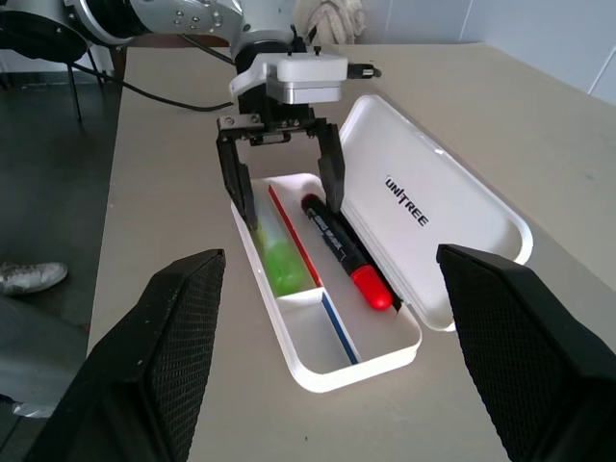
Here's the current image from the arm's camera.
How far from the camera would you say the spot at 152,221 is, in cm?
32.9

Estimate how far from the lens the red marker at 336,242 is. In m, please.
0.305

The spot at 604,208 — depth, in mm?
399

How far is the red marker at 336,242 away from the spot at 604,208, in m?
0.311

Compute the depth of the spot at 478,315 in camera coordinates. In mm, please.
81

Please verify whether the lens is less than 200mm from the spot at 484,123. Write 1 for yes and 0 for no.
0

